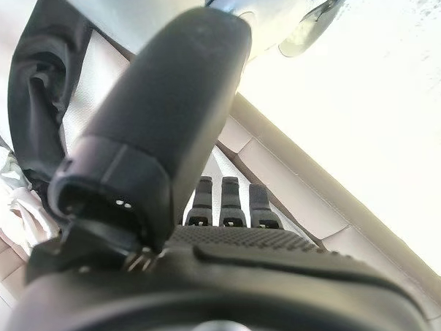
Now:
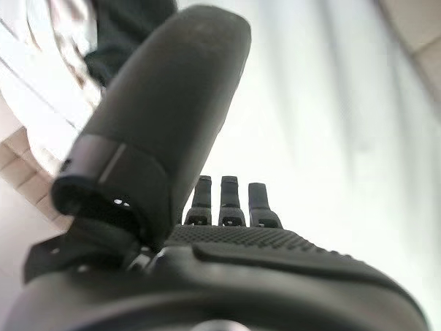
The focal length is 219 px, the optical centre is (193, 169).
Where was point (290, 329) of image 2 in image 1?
on the gripper
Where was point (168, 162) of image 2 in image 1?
on the gripper
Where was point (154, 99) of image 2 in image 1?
on the gripper
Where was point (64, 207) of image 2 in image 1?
on the gripper
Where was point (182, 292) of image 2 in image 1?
on the gripper
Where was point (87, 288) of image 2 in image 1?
on the gripper
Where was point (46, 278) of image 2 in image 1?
on the gripper
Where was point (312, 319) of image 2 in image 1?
on the gripper
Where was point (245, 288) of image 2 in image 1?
on the gripper
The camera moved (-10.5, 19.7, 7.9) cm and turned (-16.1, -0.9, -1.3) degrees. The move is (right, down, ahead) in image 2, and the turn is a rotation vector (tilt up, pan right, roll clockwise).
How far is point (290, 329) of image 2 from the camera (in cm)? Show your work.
In image 1: it moves with the camera, so can't triangulate
Depth by eye ≈ 4.6 cm
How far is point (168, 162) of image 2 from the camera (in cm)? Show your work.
In image 1: it moves with the camera, so can't triangulate
Depth by eye ≈ 5.5 cm
